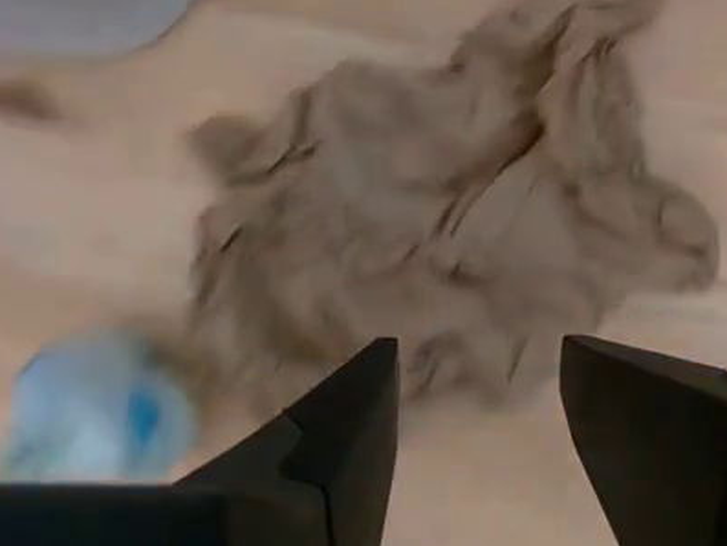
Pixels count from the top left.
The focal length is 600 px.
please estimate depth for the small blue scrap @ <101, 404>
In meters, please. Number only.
0.160
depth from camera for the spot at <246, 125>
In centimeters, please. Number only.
17.2
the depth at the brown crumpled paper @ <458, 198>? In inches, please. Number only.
6.4
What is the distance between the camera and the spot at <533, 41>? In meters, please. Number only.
0.155
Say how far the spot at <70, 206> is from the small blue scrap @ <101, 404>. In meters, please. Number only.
0.062
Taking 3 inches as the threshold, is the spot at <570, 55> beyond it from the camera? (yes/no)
Yes.
